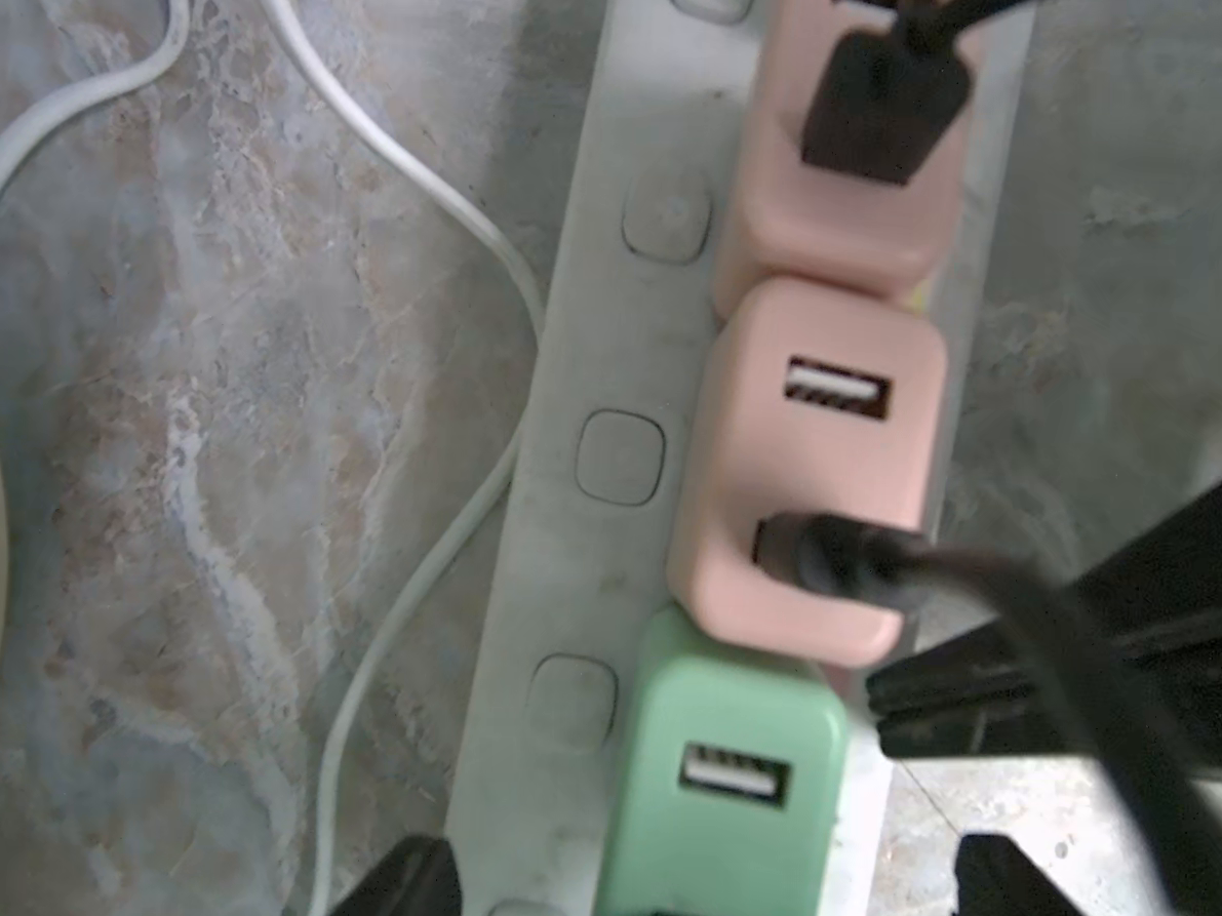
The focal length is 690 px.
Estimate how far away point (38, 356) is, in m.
0.148
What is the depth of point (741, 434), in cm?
8.1
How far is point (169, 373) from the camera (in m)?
0.149
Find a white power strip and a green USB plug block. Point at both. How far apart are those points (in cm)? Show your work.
White power strip: pixel (630, 320), depth ~ 12.4 cm
Green USB plug block: pixel (719, 837), depth ~ 7.9 cm
Difference in the image plane ~ 6.6 cm
Depth difference = 12.4 - 7.9 = 4.5 cm
Distance = sqrt(difference in the image plane**2 + depth difference**2) = sqrt(6.6**2 + 4.5**2) = 8.0 cm
